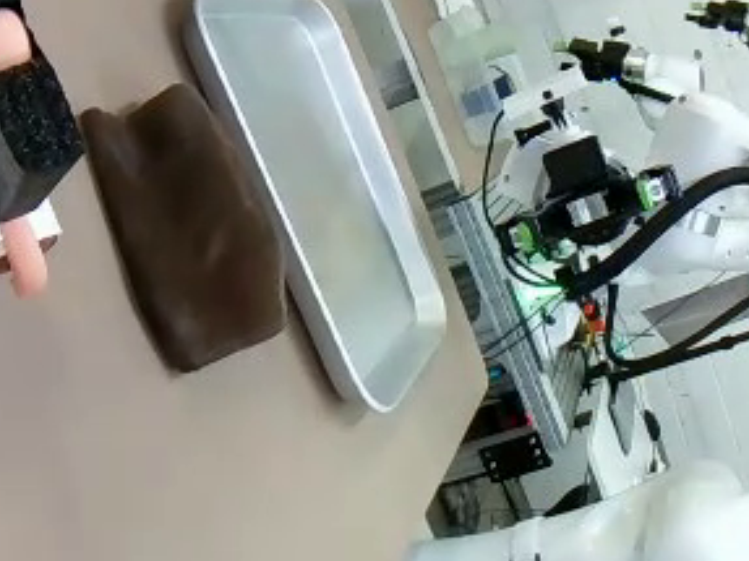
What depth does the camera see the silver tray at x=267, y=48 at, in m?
The camera is 0.785 meters from the silver tray at x=267, y=48.
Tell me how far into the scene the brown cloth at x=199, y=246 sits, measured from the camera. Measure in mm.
Depth: 556 millimeters.
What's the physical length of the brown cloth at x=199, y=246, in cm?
I'd guess 16.2 centimeters.
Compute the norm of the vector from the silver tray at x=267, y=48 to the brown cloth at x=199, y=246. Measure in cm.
Estimated: 30.8 centimeters.
